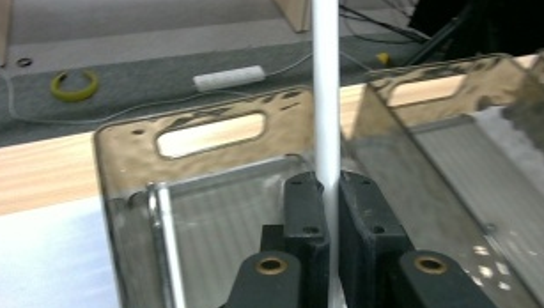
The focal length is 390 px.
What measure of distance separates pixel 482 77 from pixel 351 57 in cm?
133.3

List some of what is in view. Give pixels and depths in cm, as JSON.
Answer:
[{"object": "rod", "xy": [326, 78], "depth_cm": 10.6}]

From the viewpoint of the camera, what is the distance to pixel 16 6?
1.75 m

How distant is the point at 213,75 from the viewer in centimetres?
147.4

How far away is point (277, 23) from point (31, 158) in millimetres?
1606

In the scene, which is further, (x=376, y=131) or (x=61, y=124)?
(x=61, y=124)

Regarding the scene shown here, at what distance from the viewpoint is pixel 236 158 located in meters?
0.33

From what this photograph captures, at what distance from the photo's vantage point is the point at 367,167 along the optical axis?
0.33m

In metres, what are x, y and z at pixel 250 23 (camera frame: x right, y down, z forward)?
(-0.093, -0.593, 1.805)

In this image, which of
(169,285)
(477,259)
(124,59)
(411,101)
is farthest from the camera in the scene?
(124,59)

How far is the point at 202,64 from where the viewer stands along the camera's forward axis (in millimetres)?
1560

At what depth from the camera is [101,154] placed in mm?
246

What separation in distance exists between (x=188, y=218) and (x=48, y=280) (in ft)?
0.33

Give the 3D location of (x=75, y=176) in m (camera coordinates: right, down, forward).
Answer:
(-0.171, 0.020, 0.345)

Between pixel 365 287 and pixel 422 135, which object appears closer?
pixel 365 287

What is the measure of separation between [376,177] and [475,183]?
0.321 feet

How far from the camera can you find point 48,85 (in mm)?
1411

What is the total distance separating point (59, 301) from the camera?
251mm
